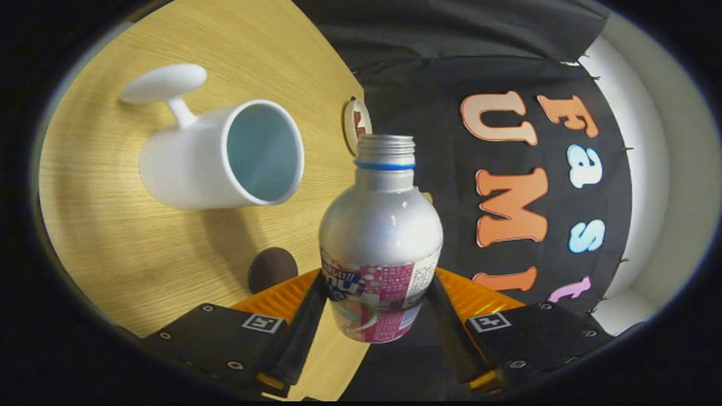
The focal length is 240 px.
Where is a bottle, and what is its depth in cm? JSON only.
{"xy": [382, 224], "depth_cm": 9.2}
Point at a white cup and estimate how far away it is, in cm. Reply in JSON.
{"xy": [223, 159], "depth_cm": 9.3}
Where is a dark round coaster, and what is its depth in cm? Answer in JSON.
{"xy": [275, 268], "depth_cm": 26.0}
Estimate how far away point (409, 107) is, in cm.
86.0
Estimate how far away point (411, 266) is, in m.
0.094
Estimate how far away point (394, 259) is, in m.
0.091
